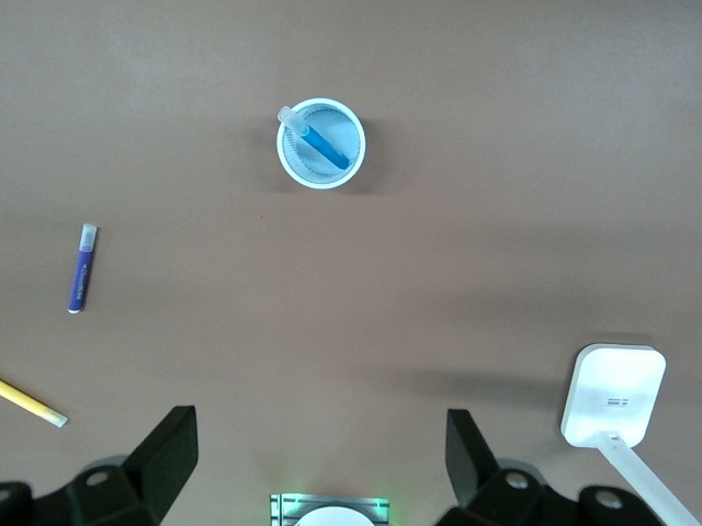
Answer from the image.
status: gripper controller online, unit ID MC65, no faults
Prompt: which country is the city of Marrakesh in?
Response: It's in Morocco.

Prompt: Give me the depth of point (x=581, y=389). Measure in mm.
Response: It's 605 millimeters away.

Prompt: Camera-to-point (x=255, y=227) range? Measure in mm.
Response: Close to 558 millimeters.

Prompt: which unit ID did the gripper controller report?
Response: The gripper controller reported unit ID MC65.

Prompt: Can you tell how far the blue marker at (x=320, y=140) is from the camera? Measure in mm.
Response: 457 millimeters or so.

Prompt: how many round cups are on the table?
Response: There is one round cup.

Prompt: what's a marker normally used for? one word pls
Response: Writing

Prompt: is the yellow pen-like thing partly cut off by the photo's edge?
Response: Yes, at the left edge.

